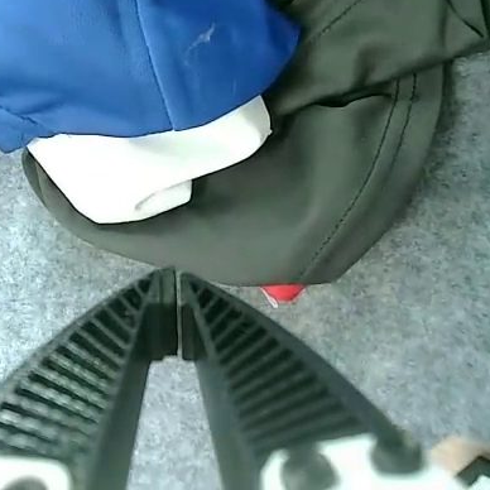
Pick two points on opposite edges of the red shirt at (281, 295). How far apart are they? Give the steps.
Physical size ≈ 1.4 cm
Edge pixels: (266, 296), (300, 294)
Size in pixels = √((300 - 266)² + (296 - 294)²) = 34 px
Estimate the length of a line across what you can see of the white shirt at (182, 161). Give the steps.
Physical size ≈ 8.3 cm
Edge pixels: (57, 185), (259, 147)
Size in pixels = √((259 - 57)² + (185 - 147)²) = 206 px
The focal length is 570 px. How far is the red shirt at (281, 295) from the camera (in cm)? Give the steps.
Distance from the camera = focal length × physical size / size in pixels = 570 × 1.4 / 34 = 23.5 cm
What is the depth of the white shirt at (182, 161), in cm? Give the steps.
Distance from the camera = focal length × physical size / size in pixels = 570 × 8.3 / 206 = 23.0 cm
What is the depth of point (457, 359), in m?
0.22
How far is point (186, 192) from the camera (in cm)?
22.7
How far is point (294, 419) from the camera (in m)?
0.08
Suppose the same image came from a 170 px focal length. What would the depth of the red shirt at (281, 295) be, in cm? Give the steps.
Distance from the camera = focal length × physical size / size in pixels = 170 × 1.4 / 34 = 7.0 cm
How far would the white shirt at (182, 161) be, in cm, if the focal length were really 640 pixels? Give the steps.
Distance from the camera = focal length × physical size / size in pixels = 640 × 8.3 / 206 = 25.8 cm
